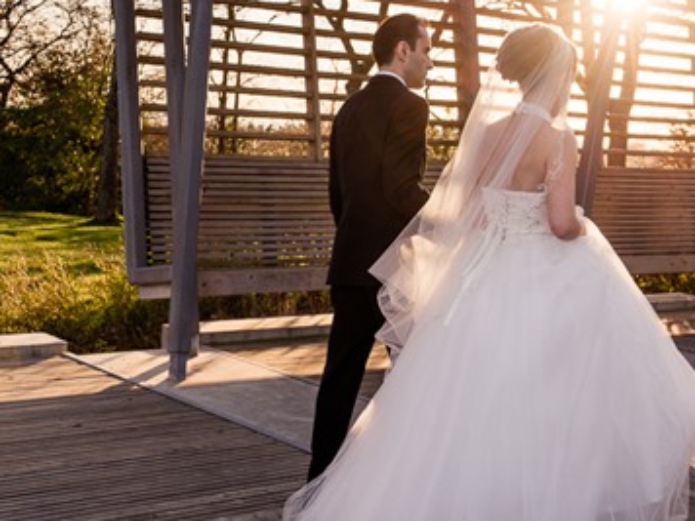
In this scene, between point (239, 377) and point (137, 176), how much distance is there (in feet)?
6.17

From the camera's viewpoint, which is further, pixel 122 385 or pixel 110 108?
pixel 110 108

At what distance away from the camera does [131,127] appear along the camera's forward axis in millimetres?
8267

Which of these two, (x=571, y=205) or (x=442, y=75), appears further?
(x=442, y=75)

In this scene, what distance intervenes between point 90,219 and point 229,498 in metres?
16.8

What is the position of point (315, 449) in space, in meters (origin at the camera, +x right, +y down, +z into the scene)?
(-0.13, 0.77, 4.57)

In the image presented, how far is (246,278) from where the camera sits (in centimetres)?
848

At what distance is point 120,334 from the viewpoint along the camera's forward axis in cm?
1002

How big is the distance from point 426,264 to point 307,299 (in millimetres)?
7175

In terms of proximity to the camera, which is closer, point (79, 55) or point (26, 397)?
point (26, 397)

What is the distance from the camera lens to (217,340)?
8.89m

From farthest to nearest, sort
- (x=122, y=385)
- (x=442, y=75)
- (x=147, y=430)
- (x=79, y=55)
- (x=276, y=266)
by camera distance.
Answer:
1. (x=79, y=55)
2. (x=442, y=75)
3. (x=276, y=266)
4. (x=122, y=385)
5. (x=147, y=430)

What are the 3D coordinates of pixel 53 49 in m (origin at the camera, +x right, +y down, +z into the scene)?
(-6.50, -4.66, 24.09)

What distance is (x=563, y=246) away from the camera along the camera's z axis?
13.2 ft

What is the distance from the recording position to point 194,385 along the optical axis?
7.11 meters

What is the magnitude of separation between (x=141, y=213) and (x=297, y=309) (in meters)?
3.17

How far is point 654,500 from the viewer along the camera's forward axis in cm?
377

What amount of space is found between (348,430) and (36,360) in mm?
4022

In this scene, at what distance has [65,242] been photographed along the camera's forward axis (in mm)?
16848

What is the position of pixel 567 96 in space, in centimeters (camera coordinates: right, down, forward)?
(79, -59, 405)

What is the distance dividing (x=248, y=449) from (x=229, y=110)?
4.18 meters

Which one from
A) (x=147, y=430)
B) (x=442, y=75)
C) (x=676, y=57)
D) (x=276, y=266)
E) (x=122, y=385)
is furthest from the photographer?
(x=442, y=75)

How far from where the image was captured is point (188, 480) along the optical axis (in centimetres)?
493
